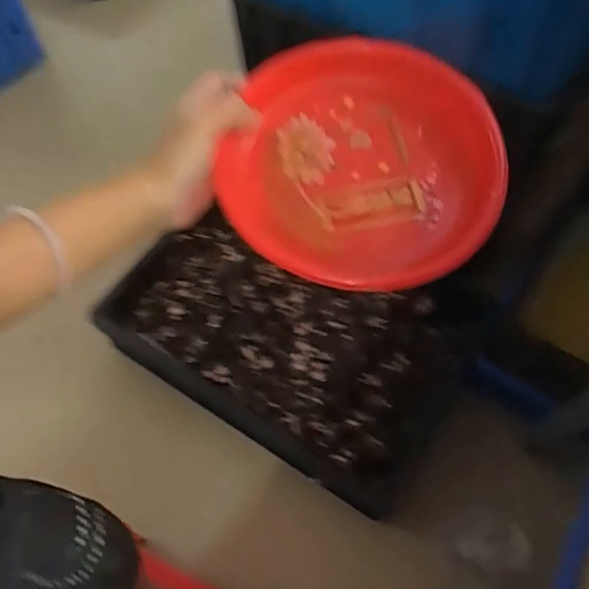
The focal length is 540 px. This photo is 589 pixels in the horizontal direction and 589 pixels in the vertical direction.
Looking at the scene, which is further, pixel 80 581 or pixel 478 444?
pixel 478 444

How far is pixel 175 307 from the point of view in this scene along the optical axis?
0.97 metres

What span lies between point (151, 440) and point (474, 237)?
81.4 cm

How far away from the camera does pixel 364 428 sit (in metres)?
0.85

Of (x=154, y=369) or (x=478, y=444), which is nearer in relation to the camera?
(x=478, y=444)

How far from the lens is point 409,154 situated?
0.41 meters

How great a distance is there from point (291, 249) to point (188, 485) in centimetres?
76.3

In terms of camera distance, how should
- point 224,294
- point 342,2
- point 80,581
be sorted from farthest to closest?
point 224,294 → point 342,2 → point 80,581

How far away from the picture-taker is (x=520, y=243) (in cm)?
96.9

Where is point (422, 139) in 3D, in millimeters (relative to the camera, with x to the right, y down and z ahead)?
(97, -118, 408)

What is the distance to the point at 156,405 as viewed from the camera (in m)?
1.00

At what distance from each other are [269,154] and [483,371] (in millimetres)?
600

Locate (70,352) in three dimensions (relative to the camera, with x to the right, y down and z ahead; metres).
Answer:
(-0.401, 0.104, 0.966)

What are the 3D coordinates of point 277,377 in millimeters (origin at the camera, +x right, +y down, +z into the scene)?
(-27, 137, 892)

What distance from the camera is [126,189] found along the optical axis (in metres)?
0.37

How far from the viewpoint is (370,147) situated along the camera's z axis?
16.29 inches

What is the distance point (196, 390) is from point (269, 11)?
0.64m

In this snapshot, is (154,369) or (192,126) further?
(154,369)

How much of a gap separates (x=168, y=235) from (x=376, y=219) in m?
0.72

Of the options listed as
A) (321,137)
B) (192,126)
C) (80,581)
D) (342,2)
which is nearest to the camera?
(80,581)

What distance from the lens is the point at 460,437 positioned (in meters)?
0.85

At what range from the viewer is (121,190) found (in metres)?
0.37

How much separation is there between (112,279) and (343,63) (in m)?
0.67
